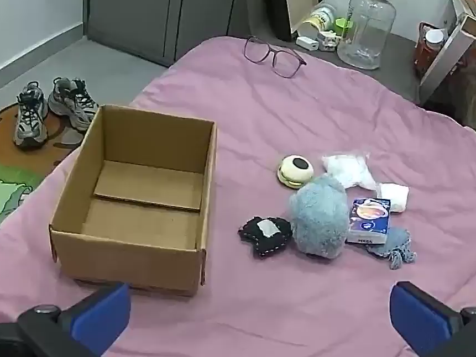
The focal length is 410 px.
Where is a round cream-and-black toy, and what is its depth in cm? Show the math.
Position in the image: (296, 171)
Edge pixels: (281, 184), (306, 159)
Apparent size = √((306 - 281)² + (184 - 159)²) = 35 px
Actual size ≈ 5.4 cm
Distance from the camera = focal length · actual size / apparent size = 410 · 5.4 / 35 = 63.3 cm
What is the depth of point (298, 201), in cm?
49.8
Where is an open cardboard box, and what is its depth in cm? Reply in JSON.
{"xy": [133, 199], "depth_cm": 51.9}
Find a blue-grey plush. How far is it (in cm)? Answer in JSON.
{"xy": [319, 221], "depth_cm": 48.1}
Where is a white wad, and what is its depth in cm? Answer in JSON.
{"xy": [396, 196], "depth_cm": 58.4}
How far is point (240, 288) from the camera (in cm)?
47.3
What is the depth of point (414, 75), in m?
1.05
